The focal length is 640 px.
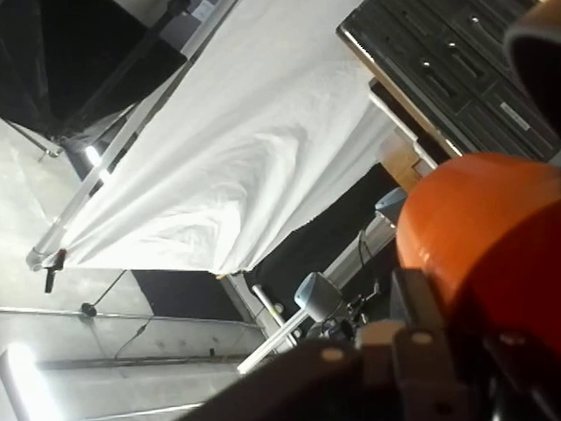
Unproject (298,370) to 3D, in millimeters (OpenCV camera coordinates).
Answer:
(3, 29, 113)

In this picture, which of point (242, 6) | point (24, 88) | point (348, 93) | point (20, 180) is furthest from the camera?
point (20, 180)

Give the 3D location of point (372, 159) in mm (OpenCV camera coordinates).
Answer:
(410, -224, 2835)

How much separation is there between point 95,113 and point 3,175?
3.894m

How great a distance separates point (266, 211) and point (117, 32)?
1387 millimetres

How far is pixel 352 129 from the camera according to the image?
270.8 cm

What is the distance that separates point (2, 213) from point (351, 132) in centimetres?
304.0

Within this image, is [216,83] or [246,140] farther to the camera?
[246,140]

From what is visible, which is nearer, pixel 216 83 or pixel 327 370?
pixel 327 370

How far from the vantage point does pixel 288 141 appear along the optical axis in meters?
2.630

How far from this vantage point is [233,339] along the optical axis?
5651mm

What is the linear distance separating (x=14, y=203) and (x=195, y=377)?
1887 millimetres

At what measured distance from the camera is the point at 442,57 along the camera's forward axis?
165.7cm

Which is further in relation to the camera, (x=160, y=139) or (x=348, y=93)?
(x=348, y=93)

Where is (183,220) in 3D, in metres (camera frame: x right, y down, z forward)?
(-0.392, 0.040, 2.614)

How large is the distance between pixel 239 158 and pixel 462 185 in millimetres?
2415

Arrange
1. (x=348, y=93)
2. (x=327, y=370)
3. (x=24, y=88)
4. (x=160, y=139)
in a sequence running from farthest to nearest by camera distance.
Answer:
(x=348, y=93) > (x=160, y=139) > (x=24, y=88) > (x=327, y=370)

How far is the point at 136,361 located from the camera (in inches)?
179.58

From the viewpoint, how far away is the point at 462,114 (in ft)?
5.211

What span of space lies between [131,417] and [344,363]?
14.282ft

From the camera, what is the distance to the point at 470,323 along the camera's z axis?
0.139 m

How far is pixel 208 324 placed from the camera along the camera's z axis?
18.129ft

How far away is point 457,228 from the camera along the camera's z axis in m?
0.155
